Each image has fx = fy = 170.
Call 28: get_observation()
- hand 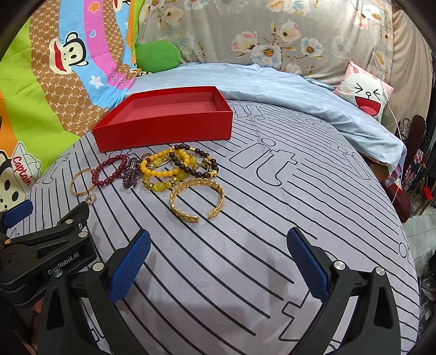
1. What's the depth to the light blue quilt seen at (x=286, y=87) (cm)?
About 58.6 centimeters
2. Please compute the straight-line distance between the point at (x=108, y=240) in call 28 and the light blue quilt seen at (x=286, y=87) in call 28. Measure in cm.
About 75.5 centimeters
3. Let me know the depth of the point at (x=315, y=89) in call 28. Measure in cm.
About 76.5 centimeters
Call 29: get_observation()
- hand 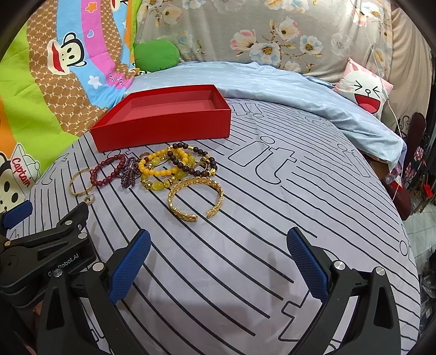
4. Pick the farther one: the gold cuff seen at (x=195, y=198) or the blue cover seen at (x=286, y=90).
The blue cover
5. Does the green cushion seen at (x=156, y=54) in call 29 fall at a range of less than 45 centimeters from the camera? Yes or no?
No
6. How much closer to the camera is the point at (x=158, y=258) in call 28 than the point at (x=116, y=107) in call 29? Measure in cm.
17.6 centimeters
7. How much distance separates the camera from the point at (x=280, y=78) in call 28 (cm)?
About 78.0 centimeters
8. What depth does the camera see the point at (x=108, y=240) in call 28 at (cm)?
About 13.8 centimeters
